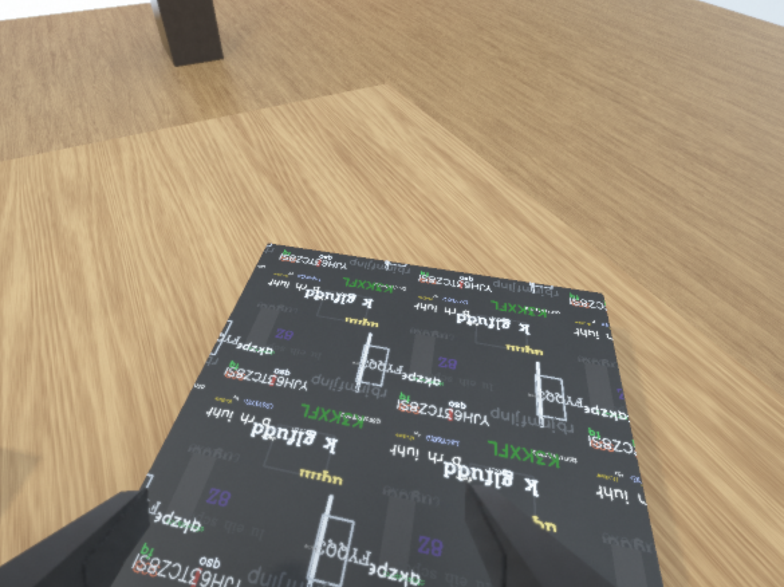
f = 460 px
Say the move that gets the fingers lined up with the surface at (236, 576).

Left 2.3 cm and down 3.4 cm

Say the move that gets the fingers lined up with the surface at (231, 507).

Left 2.8 cm and down 2.1 cm

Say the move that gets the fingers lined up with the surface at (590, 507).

Right 9.1 cm and down 2.1 cm

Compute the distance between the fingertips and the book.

5.4 cm

